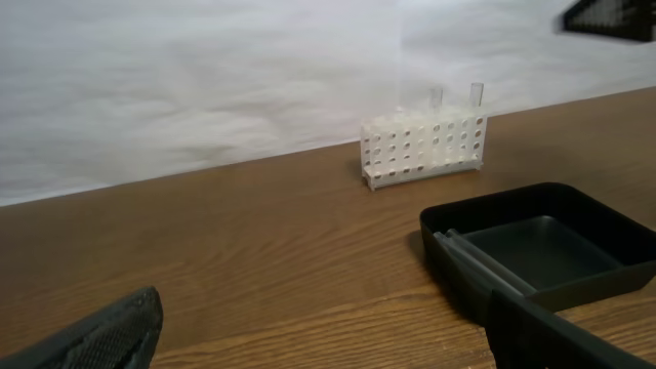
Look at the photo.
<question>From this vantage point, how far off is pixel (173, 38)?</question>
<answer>I'd say 51.5 cm.</answer>
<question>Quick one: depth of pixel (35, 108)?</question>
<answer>Somewhere near 52.1 cm.</answer>
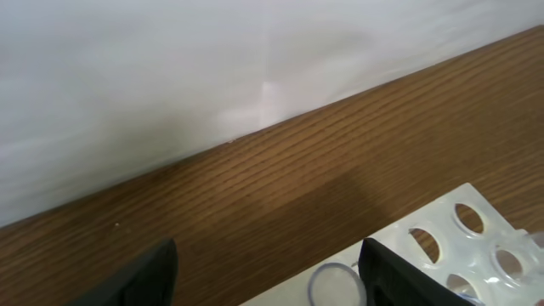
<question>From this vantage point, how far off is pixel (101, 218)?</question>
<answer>I'd say 22.5 cm.</answer>
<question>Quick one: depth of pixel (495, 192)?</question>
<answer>Somewhere near 24.4 cm.</answer>
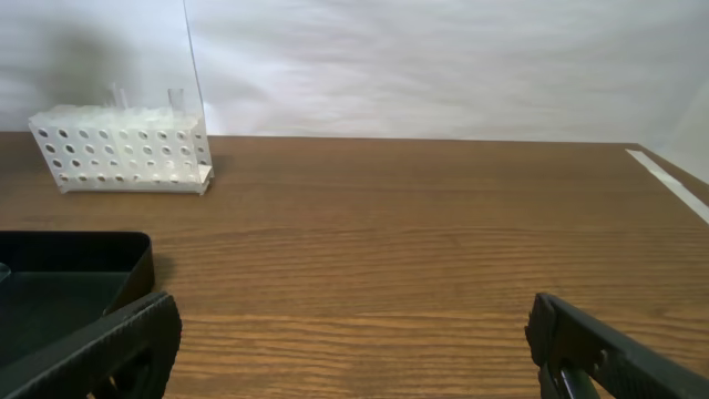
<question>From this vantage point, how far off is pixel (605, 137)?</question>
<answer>I'd say 64.1 cm.</answer>
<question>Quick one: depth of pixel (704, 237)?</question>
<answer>Somewhere near 42.1 cm.</answer>
